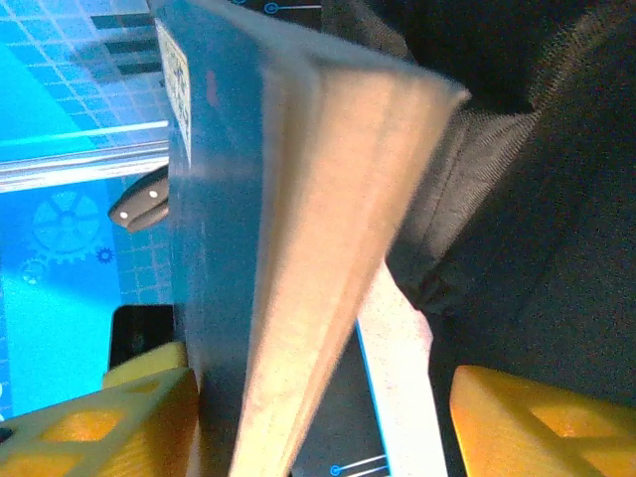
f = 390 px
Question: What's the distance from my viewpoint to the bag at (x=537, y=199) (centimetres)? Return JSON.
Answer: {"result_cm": 14.6}

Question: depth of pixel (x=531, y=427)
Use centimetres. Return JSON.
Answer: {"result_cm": 6.3}

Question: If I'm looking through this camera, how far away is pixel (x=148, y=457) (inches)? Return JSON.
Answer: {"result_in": 2.6}

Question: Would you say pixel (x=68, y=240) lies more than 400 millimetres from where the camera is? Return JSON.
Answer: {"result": true}

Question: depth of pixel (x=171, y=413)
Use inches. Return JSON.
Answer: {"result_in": 2.9}

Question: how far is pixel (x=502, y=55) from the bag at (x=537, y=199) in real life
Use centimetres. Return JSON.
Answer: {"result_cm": 5.5}

